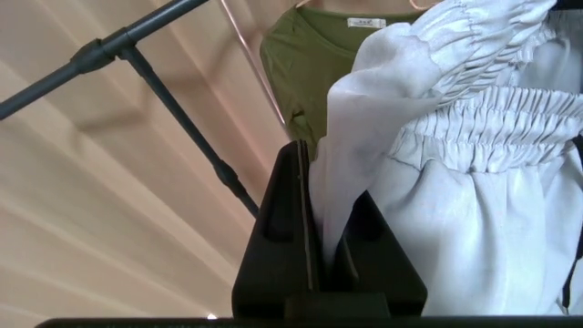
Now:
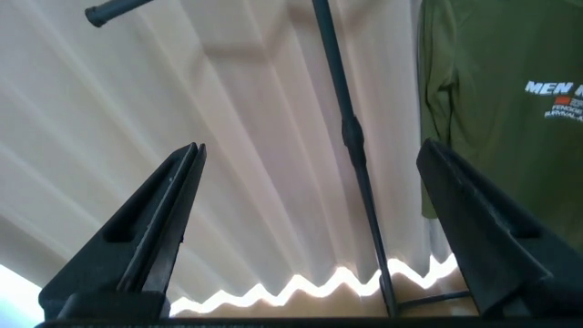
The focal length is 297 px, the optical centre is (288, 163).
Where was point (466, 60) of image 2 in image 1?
[301, 95]
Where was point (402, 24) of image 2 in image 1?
[251, 70]
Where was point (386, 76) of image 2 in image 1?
[255, 110]
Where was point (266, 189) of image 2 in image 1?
[185, 224]
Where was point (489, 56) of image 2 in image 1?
[313, 91]
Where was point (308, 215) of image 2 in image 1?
[232, 235]
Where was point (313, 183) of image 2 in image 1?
[226, 208]
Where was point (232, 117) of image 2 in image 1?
[130, 172]
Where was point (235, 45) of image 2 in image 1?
[112, 114]
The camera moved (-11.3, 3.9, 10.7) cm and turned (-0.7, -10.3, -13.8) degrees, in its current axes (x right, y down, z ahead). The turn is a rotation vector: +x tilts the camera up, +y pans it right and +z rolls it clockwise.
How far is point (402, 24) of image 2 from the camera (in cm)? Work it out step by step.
In image 1: (251, 70)
Lens distortion: small
With the camera's turn undone = (251, 70) rotated by (0.7, 10.3, 13.8) degrees = (328, 66)
Parallax in x = 328 - 402 = -74 px
Pixels from centre = 328 - 288 = 40 px
Depth = (focal length × move right - pixels from centre × move ahead) / parallax = (297 × (-11.3) - 40 × 10.7) / (-74) = (-3356.1 - 428) / (-74) = -3784.1 / (-74) = 51.1 cm
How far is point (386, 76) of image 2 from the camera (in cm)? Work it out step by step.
In image 1: (255, 110)
Lens distortion: small
With the camera's turn undone = (255, 110) rotated by (0.7, 10.3, 13.8) degrees = (322, 106)
Parallax in x = 322 - 386 = -64 px
Pixels from centre = 322 - 288 = 34 px
Depth = (focal length × move right - pixels from centre × move ahead) / parallax = (297 × (-11.3) - 34 × 10.7) / (-64) = (-3356.1 - 363.8) / (-64) = -3719.9 / (-64) = 58.1 cm
